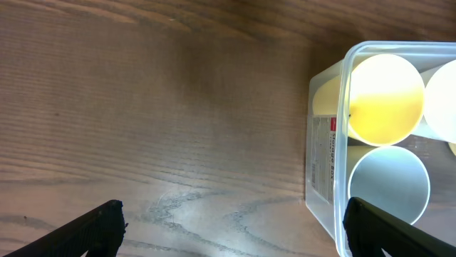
(1) What left/right and up/down correction puts the container at (428, 54) dead ahead of the jaws?
Solution: right by 171 mm, up by 43 mm
(2) Is the label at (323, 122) found on the right side of the jaws from the camera's view? (Y/N)
Solution: Y
(3) how much left or right till im lined up with the yellow cup at (387, 85)
Solution: right by 151 mm
(4) How far away from the viewer does the yellow cup at (387, 85) sit?
Solution: 220 mm
(5) Am I supposed to move up or down in my camera frame to point at the yellow cup at (387, 85)?
Solution: up
